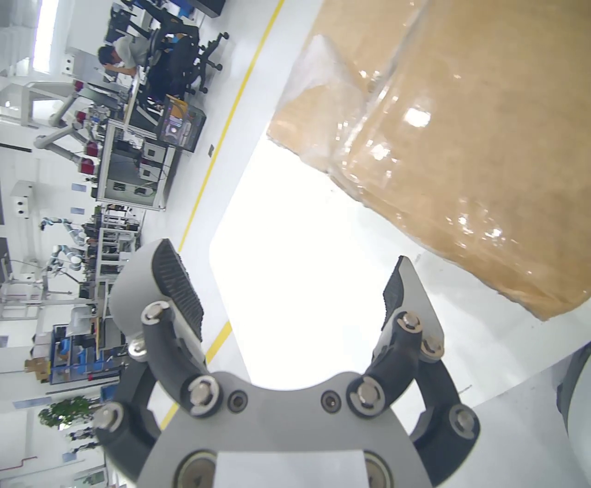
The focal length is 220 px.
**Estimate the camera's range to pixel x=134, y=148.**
3.073 metres

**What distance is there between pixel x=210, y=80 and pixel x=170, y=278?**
3.147 metres

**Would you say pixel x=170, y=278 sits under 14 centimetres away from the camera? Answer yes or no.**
yes

